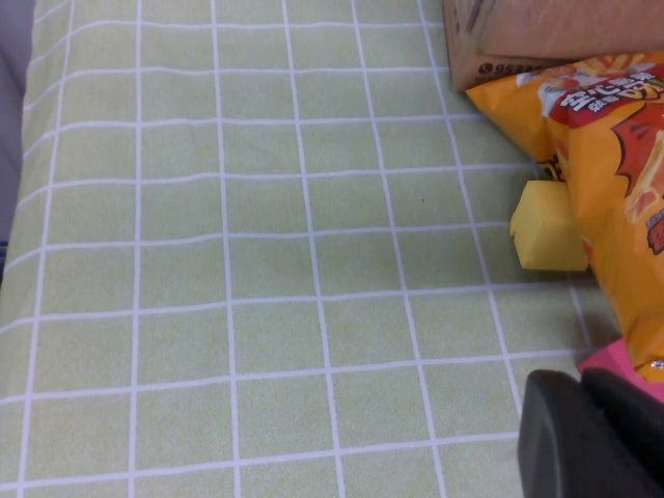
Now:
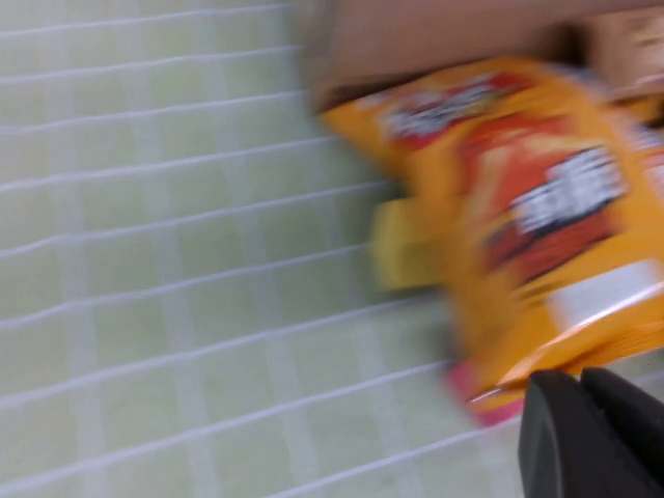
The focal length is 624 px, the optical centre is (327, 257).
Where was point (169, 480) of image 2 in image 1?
[302, 413]
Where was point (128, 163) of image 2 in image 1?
[277, 116]
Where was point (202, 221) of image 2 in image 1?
[344, 178]
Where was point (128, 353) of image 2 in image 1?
[269, 289]
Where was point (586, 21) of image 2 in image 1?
out of view
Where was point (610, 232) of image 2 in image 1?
out of view
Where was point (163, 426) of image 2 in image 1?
[298, 362]
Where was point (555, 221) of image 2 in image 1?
out of view
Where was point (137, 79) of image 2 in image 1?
[290, 40]
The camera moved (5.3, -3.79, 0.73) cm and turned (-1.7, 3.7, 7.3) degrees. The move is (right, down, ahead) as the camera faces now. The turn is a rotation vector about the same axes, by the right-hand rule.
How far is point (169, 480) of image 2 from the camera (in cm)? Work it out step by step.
In image 1: (302, 413)
Lens distortion: small
Without the rotation = (302, 413) rotated by (1.7, -3.7, -7.3) degrees = (281, 398)
Shift in x = 281 - 169 = 112 px
Pixels from centre = 281 - 327 = -46 px
Depth = (focal length · move right - pixels from centre · move ahead) / shift = (624 · 5.3 - (-46) · 0.73) / 112 = (3307.2 - (-33.58)) / 112 = 3340.78 / 112 = 29.8 cm
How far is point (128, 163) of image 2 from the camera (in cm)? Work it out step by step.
In image 1: (277, 116)
Lens distortion: small
Without the rotation = (277, 116) rotated by (1.7, -3.7, -7.3) degrees = (217, 105)
Shift in x = 217 - 128 = 89 px
Pixels from centre = 217 - 327 = -110 px
Depth = (focal length · move right - pixels from centre · move ahead) / shift = (624 · 5.3 - (-110) · 0.73) / 89 = (3307.2 - (-80.3)) / 89 = 3387.5 / 89 = 38.1 cm
